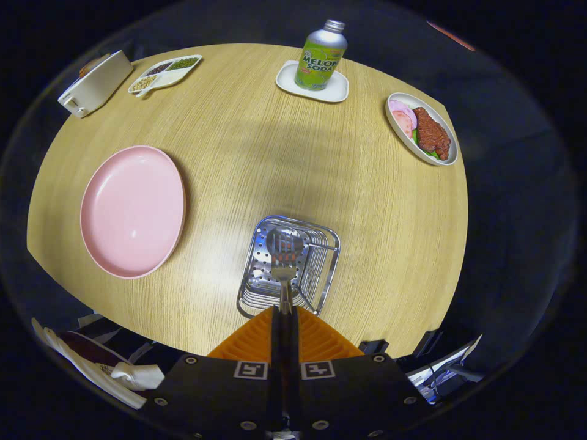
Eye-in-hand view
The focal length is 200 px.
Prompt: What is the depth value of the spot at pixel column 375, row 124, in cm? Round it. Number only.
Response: 30

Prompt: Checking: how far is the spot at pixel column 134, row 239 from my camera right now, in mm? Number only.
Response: 213

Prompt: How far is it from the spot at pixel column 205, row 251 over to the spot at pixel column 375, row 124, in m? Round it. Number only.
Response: 0.36

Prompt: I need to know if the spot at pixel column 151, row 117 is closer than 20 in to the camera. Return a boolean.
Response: true

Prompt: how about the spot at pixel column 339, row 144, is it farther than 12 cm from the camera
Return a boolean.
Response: true

